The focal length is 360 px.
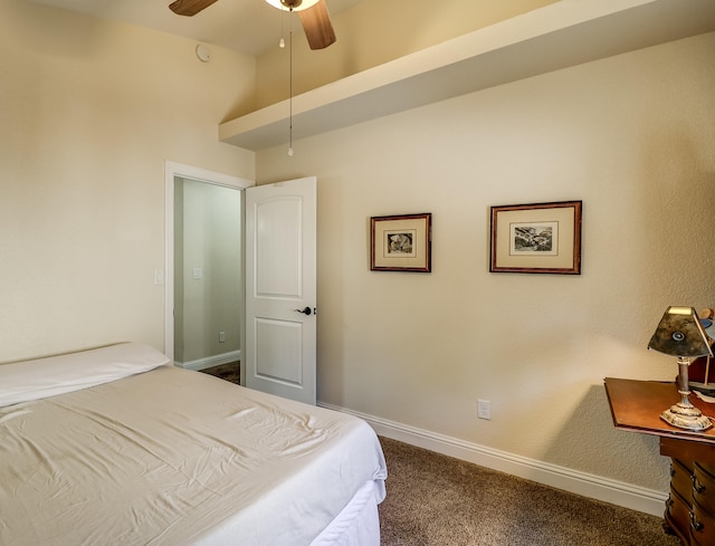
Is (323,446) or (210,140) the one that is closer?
(323,446)

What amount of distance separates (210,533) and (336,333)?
2.11 m

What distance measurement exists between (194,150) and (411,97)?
184cm

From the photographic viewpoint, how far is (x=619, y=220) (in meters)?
1.92

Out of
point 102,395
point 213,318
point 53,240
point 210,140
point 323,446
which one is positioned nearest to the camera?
point 323,446

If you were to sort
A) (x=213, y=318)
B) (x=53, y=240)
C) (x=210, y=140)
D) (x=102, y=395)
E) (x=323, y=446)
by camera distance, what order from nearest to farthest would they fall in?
(x=323, y=446)
(x=102, y=395)
(x=53, y=240)
(x=210, y=140)
(x=213, y=318)

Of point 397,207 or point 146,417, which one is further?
point 397,207

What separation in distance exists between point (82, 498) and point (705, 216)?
2771 millimetres

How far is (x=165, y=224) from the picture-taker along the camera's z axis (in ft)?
9.25

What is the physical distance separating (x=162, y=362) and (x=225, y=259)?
2.37 metres

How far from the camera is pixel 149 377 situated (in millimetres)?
2170

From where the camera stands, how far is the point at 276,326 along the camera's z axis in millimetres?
3189

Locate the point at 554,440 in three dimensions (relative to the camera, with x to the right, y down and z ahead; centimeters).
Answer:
(116, 99, 210)

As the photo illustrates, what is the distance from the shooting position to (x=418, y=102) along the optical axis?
8.08ft

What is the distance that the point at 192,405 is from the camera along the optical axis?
5.73 feet

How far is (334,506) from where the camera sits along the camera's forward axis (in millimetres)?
1259

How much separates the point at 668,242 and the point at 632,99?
774 mm

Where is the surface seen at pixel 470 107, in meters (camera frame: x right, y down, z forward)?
(0.74, -1.08, 2.34)

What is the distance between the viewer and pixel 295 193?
3031 millimetres

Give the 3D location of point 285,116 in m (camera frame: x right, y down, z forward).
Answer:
(-0.54, -1.18, 2.70)

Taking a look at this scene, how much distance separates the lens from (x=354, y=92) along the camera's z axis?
7.66 feet

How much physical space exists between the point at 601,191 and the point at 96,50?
332cm

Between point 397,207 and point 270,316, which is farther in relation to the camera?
point 270,316
